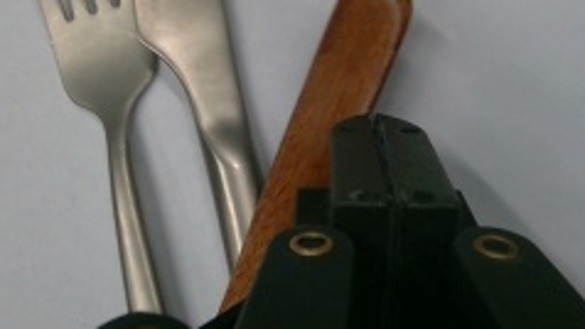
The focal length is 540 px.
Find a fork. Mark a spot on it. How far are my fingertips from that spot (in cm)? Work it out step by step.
Where the fingertips would meet: pixel (361, 149), depth ~ 11.2 cm
Fork: pixel (104, 60), depth ~ 12.5 cm
Forward = object depth - fingertip depth = 12.5 - 11.2 = 1.3 cm
Right of the fingertips ~ -5.9 cm
Down from the fingertips ~ -2.0 cm
Total distance = sqrt(forward**2 + right**2 + down**2) = sqrt(1.3**2 + (-5.9)**2 + (-2.0)**2) = 6.4 cm
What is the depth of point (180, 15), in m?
0.125
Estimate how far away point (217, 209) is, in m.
0.112
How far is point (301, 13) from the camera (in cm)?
12.8
